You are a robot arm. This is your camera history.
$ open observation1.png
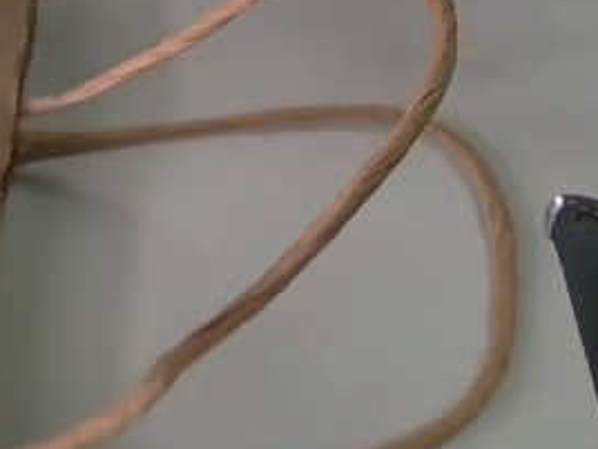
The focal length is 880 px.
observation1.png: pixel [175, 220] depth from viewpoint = 16.7 centimetres.
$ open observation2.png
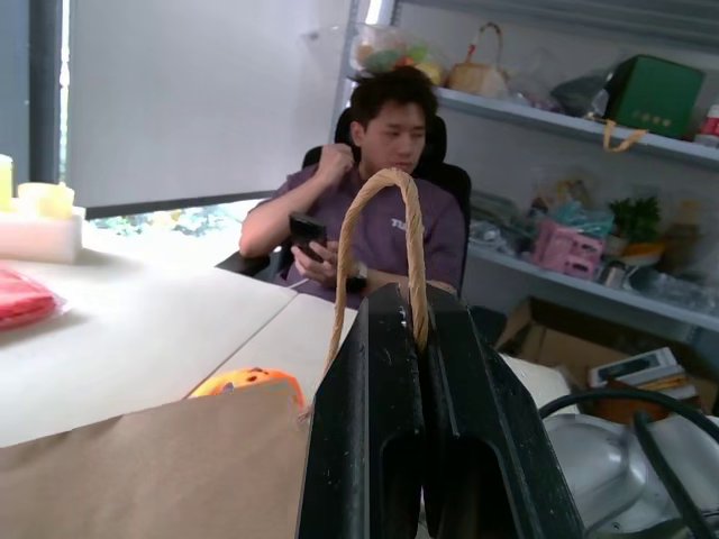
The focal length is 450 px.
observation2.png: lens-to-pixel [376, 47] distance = 145.6 centimetres.
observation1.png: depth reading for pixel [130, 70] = 18.9 centimetres.
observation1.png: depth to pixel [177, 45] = 19.3 centimetres.
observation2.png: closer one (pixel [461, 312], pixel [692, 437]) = Pixel [461, 312].
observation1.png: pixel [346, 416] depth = 14.5 centimetres.
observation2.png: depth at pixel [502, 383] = 6.7 centimetres.
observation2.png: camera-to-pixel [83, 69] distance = 84.3 centimetres.
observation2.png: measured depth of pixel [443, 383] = 6.3 centimetres.
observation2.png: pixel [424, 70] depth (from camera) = 137.5 centimetres.
